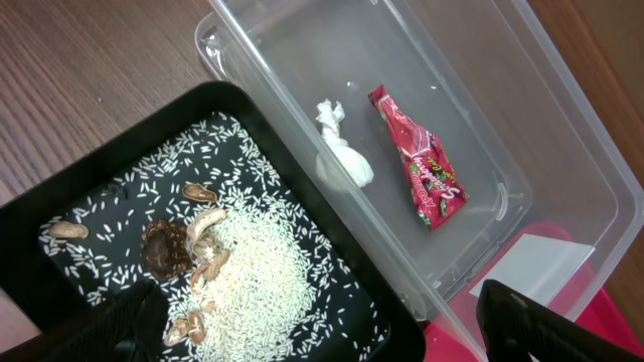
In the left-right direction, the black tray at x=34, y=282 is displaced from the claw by 0.19 meters to the left.
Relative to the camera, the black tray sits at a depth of 0.21 meters.
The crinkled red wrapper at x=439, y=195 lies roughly 0.22 meters from the fingertips.
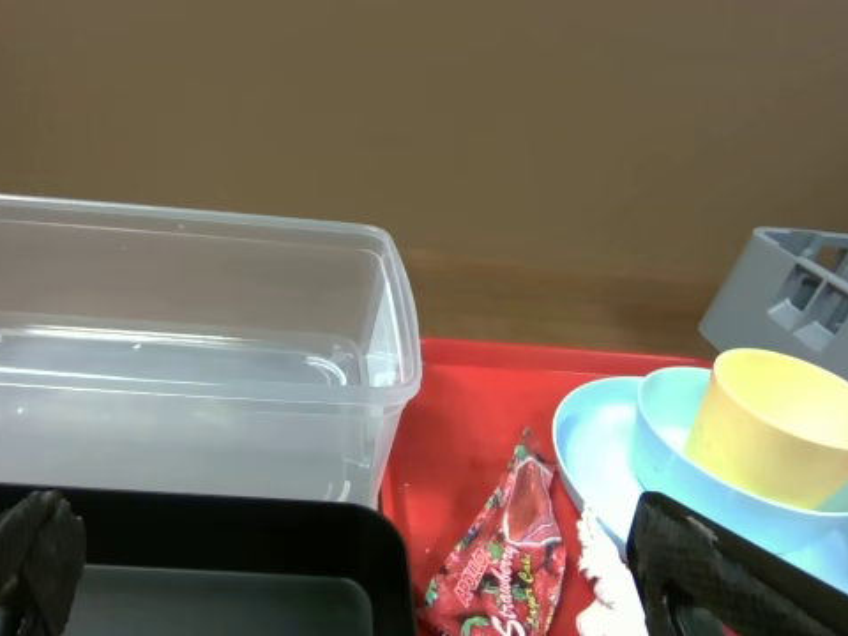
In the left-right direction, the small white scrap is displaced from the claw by 0.12 meters to the right.
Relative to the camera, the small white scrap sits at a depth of 0.27 meters.
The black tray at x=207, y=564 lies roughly 0.20 meters from the fingertips.
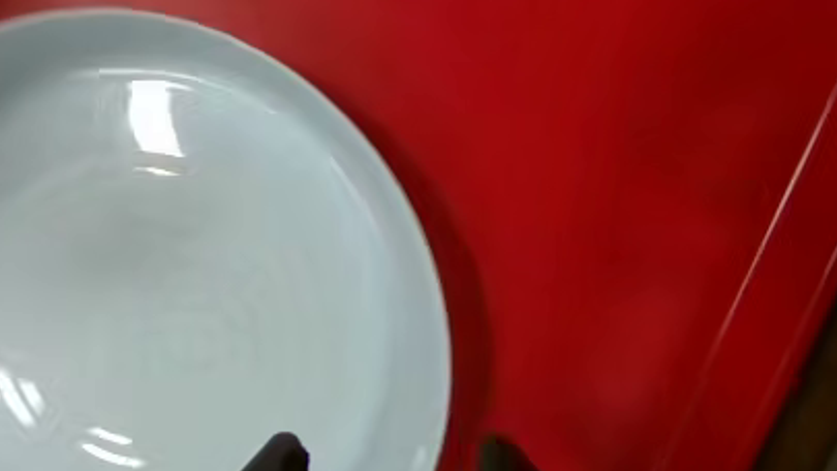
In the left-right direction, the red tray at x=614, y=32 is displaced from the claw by 0.06 meters to the right.
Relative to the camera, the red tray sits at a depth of 0.18 meters.
